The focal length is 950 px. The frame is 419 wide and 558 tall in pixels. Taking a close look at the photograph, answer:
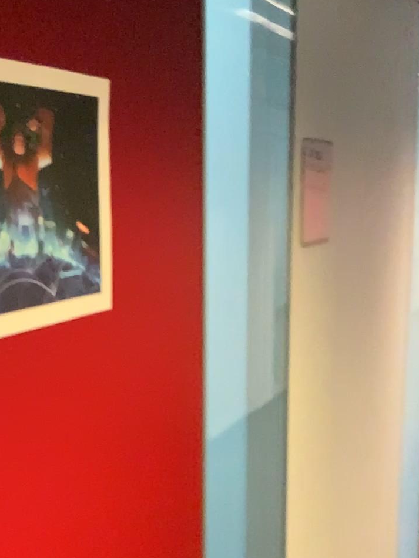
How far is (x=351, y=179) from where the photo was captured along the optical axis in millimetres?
2505

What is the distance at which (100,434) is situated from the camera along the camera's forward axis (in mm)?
1201

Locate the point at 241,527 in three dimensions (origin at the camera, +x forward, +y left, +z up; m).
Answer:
(1.98, -0.07, -0.53)

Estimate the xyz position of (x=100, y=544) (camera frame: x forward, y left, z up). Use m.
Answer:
(1.21, 0.14, -0.35)

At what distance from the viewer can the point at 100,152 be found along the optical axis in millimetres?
1148

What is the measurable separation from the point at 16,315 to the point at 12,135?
188 millimetres

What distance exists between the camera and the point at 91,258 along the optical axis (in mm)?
1152

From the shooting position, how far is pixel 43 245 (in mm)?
1058

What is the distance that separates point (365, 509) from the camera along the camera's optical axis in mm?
2807

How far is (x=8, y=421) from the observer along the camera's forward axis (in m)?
1.01

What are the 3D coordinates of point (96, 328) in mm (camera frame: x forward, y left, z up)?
(1178, 141, -63)

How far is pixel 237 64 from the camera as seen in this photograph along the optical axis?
6.17 feet

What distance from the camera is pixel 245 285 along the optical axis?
1.95m

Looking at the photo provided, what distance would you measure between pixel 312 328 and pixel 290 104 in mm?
463
